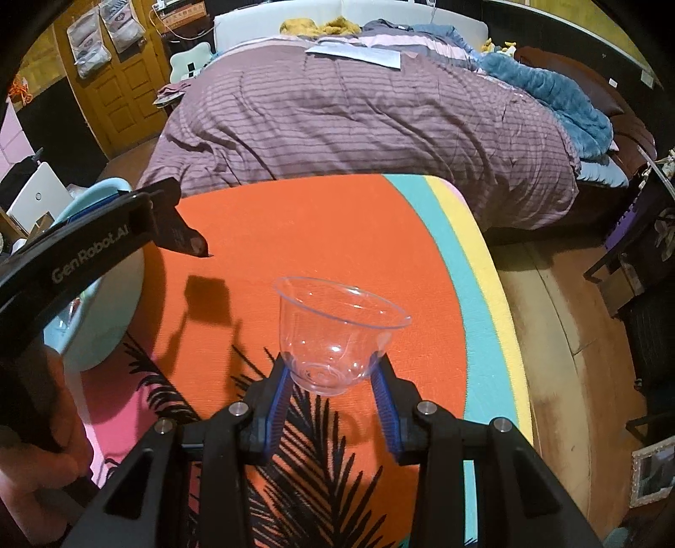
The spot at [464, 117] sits 0.439 m from the camera.
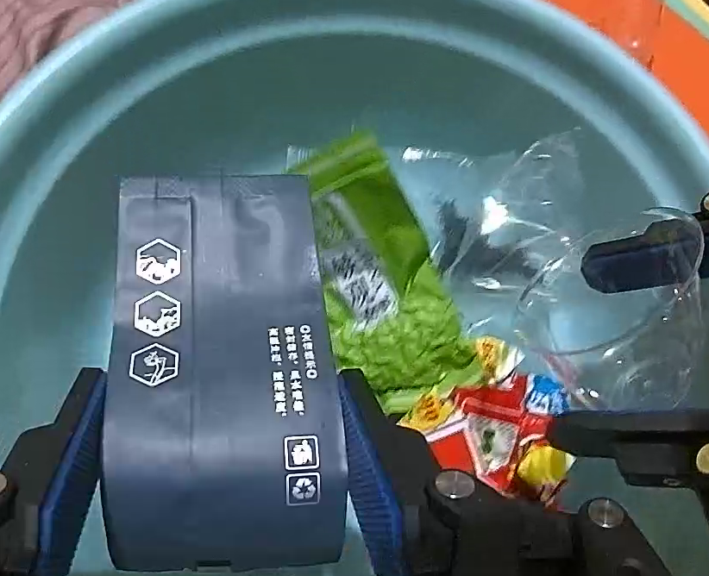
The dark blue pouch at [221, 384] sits 0.106 m from the camera.
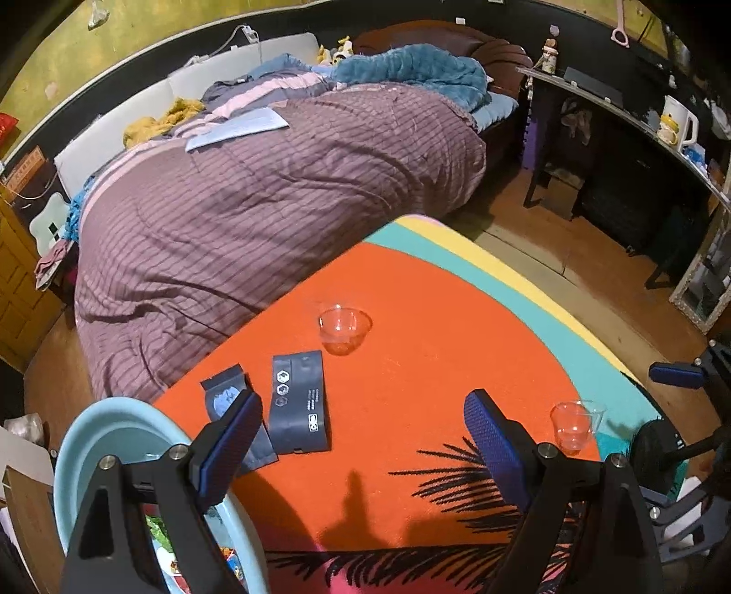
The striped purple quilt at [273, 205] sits 0.478 m from the camera.
